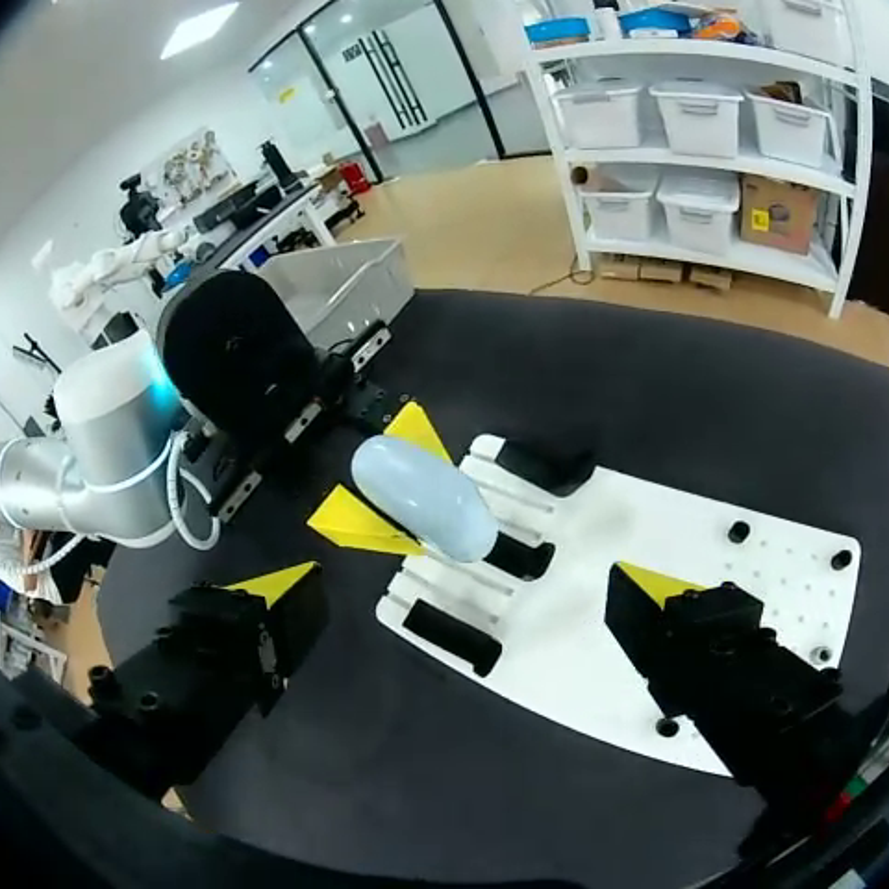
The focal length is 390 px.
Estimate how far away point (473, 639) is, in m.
0.20
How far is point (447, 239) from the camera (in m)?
2.21
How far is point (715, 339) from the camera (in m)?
0.29
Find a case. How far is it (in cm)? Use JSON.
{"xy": [426, 497], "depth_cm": 11.5}
